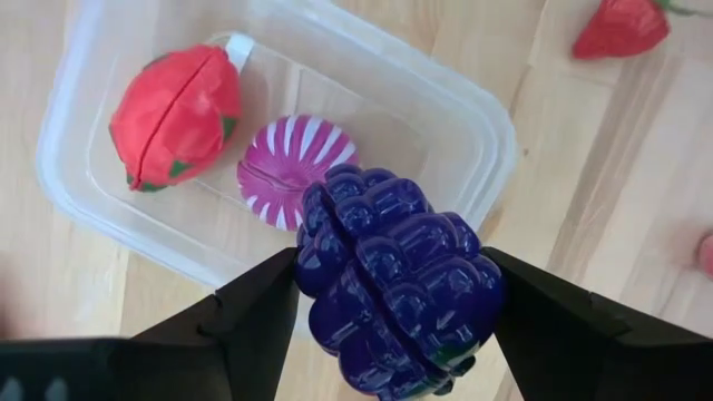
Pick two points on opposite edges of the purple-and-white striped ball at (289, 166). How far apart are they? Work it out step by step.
Real span ≈ 5.3 cm
Endpoints: (252, 208), (330, 123)
Span in pixels = √((330 - 252)² + (208 - 123)²) = 115 px
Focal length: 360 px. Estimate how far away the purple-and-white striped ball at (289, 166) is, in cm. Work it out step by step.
Depth = focal length × real span / span in pixels = 360 × 5.3 / 115 = 16.6 cm
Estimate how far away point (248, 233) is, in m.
0.21
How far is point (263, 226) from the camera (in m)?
0.20
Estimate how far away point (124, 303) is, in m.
0.22
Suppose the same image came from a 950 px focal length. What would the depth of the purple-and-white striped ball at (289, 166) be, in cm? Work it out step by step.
Depth = focal length × real span / span in pixels = 950 × 5.3 / 115 = 43.8 cm
